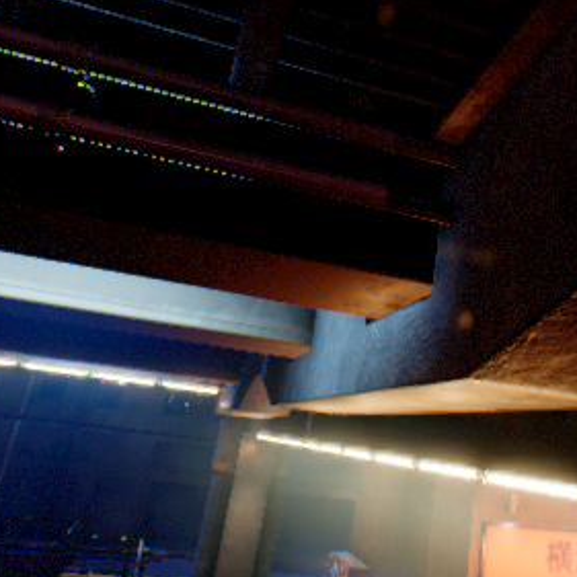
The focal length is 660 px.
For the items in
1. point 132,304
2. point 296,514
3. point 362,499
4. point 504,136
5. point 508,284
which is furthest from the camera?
point 296,514

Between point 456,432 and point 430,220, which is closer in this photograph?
point 430,220

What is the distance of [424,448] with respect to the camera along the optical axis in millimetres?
9117

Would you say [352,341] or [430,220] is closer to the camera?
[430,220]

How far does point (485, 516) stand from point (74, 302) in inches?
523

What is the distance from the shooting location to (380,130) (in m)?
5.40

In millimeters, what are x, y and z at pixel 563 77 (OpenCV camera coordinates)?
(1741, -1337, 3794)

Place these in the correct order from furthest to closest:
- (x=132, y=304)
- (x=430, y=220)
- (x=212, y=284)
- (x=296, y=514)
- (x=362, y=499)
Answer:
(x=296, y=514)
(x=362, y=499)
(x=132, y=304)
(x=212, y=284)
(x=430, y=220)

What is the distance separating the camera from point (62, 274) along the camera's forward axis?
10.6 m

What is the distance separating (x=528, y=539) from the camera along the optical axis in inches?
729

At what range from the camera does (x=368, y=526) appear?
2771cm

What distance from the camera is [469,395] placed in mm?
5870

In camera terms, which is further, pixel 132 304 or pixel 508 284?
pixel 132 304

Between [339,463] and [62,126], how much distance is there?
40.5 metres

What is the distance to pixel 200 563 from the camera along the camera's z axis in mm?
30611

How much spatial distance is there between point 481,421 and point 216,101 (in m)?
4.62

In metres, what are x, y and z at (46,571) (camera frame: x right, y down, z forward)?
(-8.79, 10.59, 30.04)

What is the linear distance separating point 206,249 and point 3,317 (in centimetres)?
1699

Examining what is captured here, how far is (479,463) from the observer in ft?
24.1

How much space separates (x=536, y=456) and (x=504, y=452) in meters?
0.68

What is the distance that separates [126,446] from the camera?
136 feet

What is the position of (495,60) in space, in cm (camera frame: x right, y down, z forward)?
(149, -165, 440)

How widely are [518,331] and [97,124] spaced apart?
3332 millimetres
